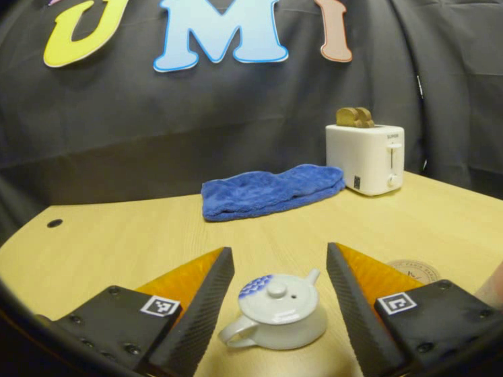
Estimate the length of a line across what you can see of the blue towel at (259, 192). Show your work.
Actual span ≈ 32.8 cm
Opposite edges: (203, 201), (343, 181)
Apparent span = √((343 - 203)² + (201 - 181)²) = 141 px
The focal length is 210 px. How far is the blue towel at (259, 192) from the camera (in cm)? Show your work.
Distance from the camera = focal length × actual span / apparent span = 210 × 32.8 / 141 = 48.9 cm
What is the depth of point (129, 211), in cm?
43.0
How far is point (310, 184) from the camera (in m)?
0.481
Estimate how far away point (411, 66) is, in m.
0.649
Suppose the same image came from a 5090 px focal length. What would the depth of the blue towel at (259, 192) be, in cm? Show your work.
Distance from the camera = focal length × actual span / apparent span = 5090 × 32.8 / 141 = 1184.1 cm
